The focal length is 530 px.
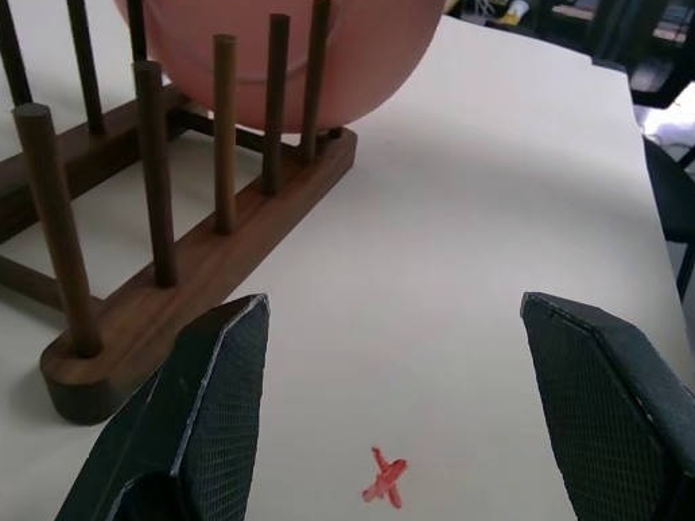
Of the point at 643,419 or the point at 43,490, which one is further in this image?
the point at 43,490

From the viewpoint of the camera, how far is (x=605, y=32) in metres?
1.249

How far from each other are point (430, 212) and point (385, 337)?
0.338 ft

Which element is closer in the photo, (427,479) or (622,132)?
(427,479)

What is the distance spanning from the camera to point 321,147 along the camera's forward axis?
292 mm

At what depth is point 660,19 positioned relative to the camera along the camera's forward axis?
118.7 cm

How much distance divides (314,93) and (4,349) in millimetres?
165

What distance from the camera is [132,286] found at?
186 millimetres

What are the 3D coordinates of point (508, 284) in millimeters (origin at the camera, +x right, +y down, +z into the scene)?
(76, 11, 250)

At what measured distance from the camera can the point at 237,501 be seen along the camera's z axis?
7.7cm

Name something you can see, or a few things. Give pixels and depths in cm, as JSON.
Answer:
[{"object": "small red cross", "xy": [385, 477], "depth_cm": 16.2}, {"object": "pegs", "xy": [224, 128], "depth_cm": 19.0}]

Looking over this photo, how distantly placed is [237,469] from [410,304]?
0.157 m

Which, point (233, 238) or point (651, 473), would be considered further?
point (233, 238)

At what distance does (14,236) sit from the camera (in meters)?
0.224

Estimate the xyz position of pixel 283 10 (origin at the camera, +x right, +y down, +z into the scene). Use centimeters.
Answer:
(-2.9, -11.5, 24.4)

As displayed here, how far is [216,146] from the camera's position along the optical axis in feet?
0.637

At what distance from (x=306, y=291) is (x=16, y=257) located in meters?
0.118

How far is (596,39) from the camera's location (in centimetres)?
126.5
